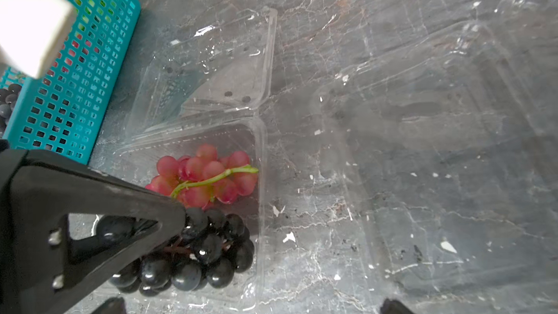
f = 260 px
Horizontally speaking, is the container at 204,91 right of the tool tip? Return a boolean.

false

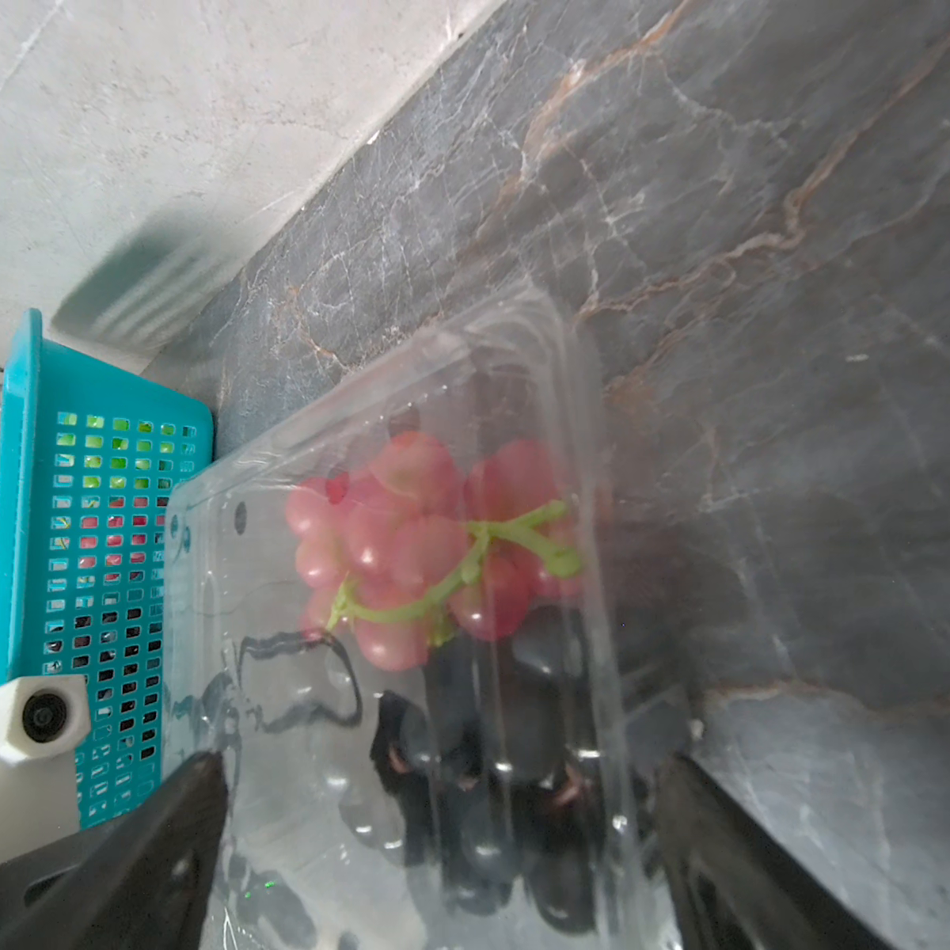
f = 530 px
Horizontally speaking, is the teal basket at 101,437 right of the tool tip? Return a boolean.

false

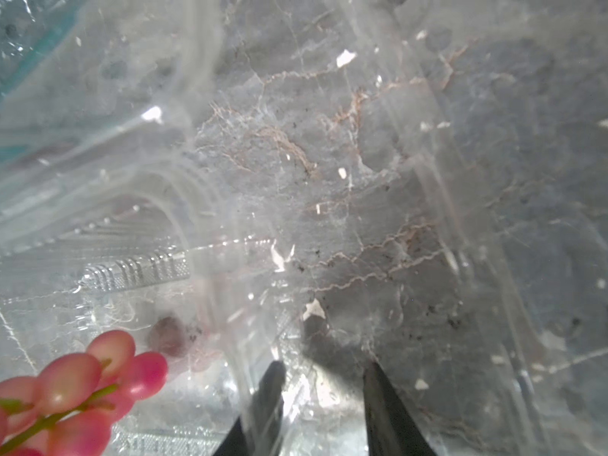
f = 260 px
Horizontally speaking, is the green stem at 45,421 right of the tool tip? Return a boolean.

false

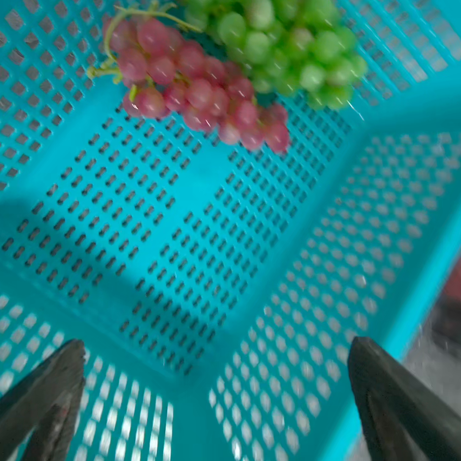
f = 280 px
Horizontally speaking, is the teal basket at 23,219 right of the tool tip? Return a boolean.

false

